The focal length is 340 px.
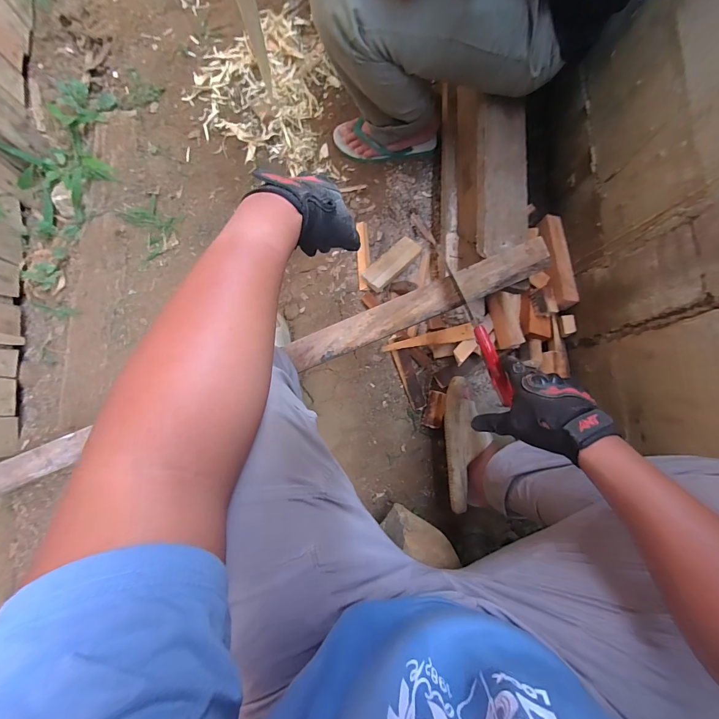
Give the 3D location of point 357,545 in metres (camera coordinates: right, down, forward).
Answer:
(-0.001, 0.205, 0.383)

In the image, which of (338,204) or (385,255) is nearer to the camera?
(338,204)

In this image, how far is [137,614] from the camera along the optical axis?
0.163m

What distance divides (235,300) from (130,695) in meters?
0.218

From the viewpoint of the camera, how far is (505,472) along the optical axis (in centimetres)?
66.2

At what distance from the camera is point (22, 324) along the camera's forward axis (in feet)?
2.920

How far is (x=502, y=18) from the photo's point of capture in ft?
1.796

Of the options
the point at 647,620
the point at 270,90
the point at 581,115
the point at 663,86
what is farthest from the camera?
the point at 270,90

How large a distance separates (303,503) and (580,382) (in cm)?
68.5

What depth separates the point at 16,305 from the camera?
2.851ft

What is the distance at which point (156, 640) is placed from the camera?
6.30 inches

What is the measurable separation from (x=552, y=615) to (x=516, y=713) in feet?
0.787

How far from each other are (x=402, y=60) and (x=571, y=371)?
705 mm

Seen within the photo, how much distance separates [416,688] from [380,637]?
0.075m

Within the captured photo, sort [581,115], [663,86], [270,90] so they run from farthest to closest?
[270,90] > [581,115] > [663,86]

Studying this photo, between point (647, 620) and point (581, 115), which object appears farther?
point (581, 115)

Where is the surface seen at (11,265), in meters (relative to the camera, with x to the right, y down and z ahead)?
(-0.826, -0.224, 0.858)

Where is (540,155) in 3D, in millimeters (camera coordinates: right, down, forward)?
(481, -541, 887)

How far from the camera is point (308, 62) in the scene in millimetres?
884

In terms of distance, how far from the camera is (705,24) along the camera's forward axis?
0.488m

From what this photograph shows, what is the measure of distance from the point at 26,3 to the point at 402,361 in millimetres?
1421

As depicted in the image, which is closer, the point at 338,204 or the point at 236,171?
the point at 338,204

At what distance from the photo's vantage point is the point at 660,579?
12.62 inches
